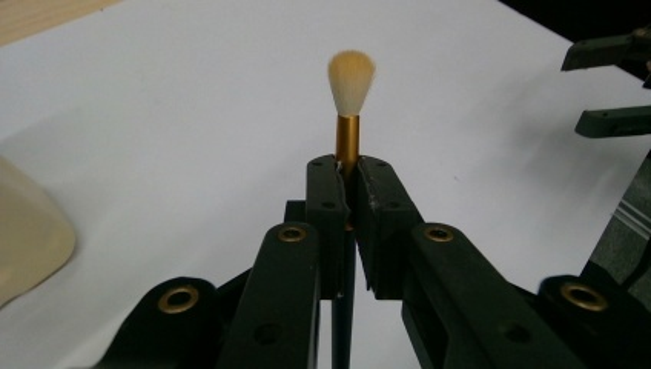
<question>Now determine: the spot at pixel <63, 29> or the cream cup near <26, 237>, which is farther from the camera?
A) the spot at pixel <63, 29>
B) the cream cup near <26, 237></question>
<answer>A)</answer>
<question>Along the optical axis, what's the offset from the spot at pixel <0, 208> to the spot at pixel <198, 156>?
A) 10.9 cm
B) 5.0 cm</question>
<answer>A)</answer>
<question>Let me know the depth of the spot at pixel <238, 162>.
A) 27.5 cm
B) 51.1 cm</question>
<answer>A)</answer>
<question>Work out how far the cream cup near <26, 237> is from the spot at pixel <63, 29>.
A) 43.4 cm
B) 24.5 cm</question>
<answer>B)</answer>
<question>Guess how far the spot at pixel <407, 259> is from the lens.
A) 37.5 cm
B) 17.5 cm
C) 3.8 cm
D) 8.2 cm</question>
<answer>D)</answer>
<question>Estimate the distance between the camera and the spot at pixel <502, 16>.
A) 43.0 cm
B) 61.4 cm</question>
<answer>A)</answer>
